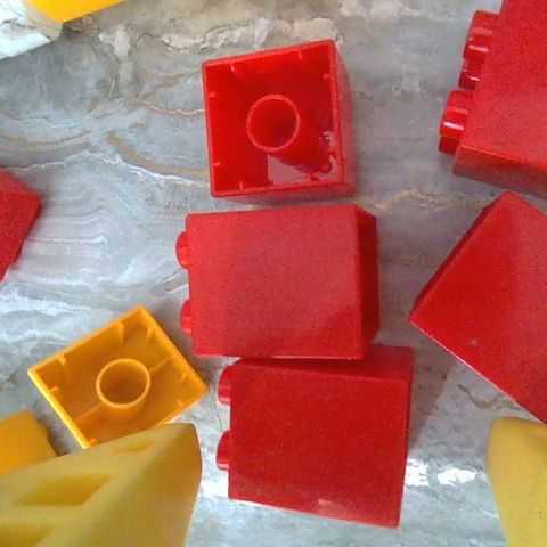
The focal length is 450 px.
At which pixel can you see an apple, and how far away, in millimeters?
No apple in view, so I can't say.

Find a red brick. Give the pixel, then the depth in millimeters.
315,439, 93 mm

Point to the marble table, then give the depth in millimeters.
87,171, 137 mm

